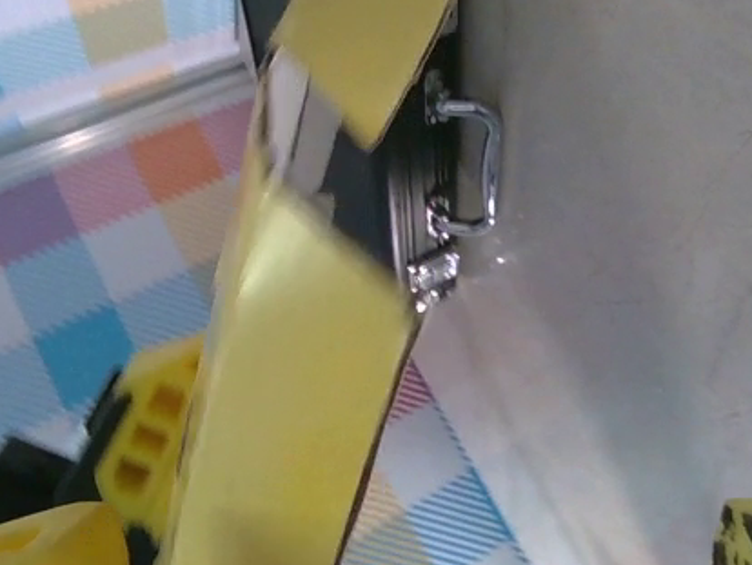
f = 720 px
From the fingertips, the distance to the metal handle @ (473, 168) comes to 15.2 in.
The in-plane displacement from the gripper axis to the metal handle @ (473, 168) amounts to 1.6 in to the right and 2.9 in down.
